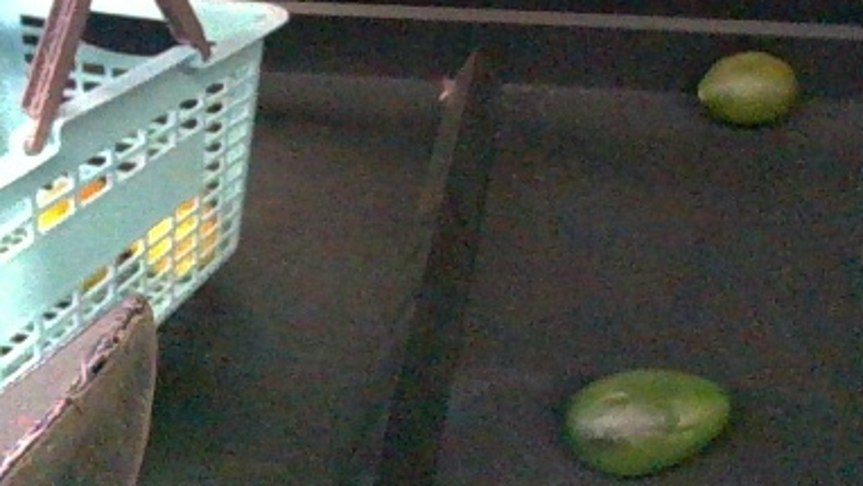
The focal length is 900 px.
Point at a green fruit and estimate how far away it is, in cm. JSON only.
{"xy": [638, 423], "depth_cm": 53.3}
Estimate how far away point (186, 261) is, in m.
0.590
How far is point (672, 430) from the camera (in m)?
0.530
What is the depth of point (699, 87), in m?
0.867
